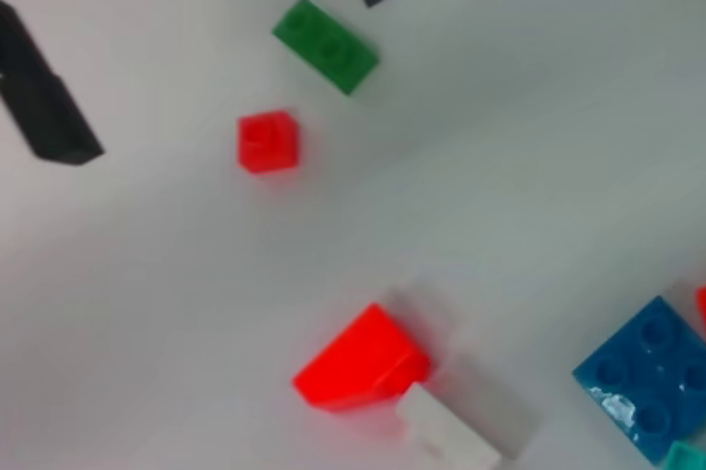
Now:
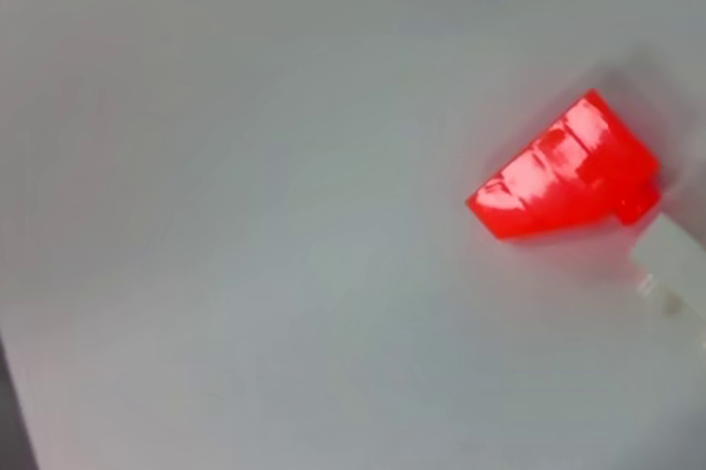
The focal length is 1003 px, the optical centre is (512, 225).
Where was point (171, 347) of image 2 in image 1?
out of view
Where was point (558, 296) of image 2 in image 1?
[363, 449]
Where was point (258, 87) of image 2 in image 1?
[175, 317]
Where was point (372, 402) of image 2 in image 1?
out of view
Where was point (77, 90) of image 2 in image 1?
[60, 325]
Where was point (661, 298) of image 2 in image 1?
[418, 441]
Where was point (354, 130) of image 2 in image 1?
[235, 342]
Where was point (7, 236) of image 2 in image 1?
[4, 426]
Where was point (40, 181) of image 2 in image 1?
[30, 388]
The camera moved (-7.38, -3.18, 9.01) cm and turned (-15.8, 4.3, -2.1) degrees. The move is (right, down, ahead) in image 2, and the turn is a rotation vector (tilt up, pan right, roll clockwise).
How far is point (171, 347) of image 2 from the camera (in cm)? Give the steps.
Same point in image 1: out of view, so can't triangulate
Estimated depth ≈ 20.7 cm
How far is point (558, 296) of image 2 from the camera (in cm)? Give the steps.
Same point in image 1: (363, 449)
Lens distortion: small
With the camera's turn undone = (363, 449) rotated by (15.8, -4.3, 2.1) degrees = (286, 163)
Parallax in x = 286 - 558 = -272 px
Pixels from centre = 286 - 512 = -226 px
Depth = (focal length × move right - pixels from centre × move ahead) / parallax = (1003 × (-7.38) - (-226) × 9.01) / (-272) = (-7402.14 - (-2036.26)) / (-272) = -5365.88 / (-272) = 19.7 cm
